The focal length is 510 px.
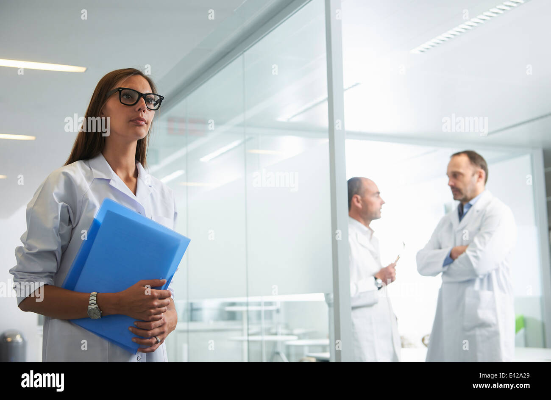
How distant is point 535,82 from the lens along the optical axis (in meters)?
3.60

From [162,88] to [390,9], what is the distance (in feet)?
4.89

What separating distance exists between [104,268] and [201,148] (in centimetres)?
223

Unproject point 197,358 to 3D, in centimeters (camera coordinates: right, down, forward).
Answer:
(-51, 102, 328)

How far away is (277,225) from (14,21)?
1583 mm

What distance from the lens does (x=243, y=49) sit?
117 inches

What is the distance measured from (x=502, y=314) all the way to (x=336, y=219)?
4.01 feet

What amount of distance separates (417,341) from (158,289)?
2524 mm

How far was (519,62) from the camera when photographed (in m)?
3.51

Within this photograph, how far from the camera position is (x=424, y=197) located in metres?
3.45

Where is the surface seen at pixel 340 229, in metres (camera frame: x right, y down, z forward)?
(0.30, 0.14, 2.34)

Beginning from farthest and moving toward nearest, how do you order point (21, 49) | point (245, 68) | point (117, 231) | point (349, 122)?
point (349, 122) → point (245, 68) → point (21, 49) → point (117, 231)

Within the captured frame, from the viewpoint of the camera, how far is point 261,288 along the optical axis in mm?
2723

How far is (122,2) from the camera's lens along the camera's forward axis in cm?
257

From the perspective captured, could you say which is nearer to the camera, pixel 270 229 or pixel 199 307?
pixel 270 229

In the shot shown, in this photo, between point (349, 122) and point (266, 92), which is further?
point (349, 122)

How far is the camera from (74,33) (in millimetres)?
2529

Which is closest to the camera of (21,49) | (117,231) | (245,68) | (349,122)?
(117,231)

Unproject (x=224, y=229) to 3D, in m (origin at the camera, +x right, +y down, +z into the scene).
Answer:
(-0.30, 0.17, 3.00)

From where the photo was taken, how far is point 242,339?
289cm

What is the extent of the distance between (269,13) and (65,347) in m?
2.13

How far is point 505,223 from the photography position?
9.63 ft

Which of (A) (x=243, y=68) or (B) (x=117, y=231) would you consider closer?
(B) (x=117, y=231)
